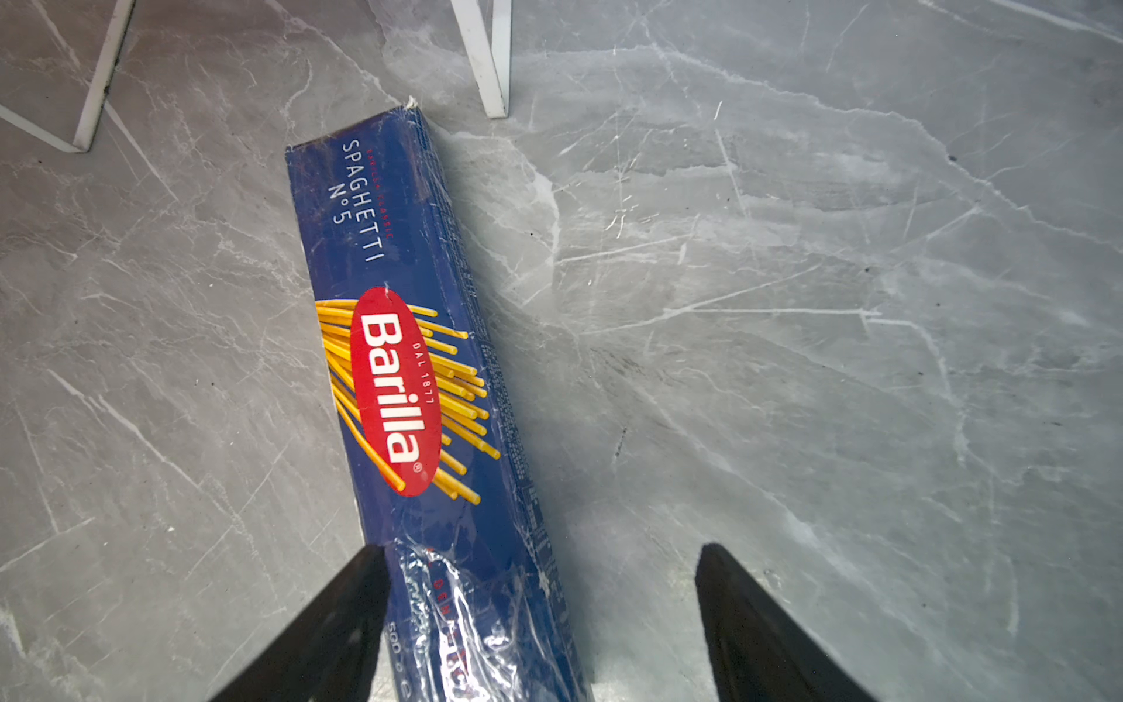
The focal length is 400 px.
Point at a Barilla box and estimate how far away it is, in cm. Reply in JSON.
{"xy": [477, 620], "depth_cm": 13.6}
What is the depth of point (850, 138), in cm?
20.7
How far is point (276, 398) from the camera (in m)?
0.21
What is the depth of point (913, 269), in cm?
18.9
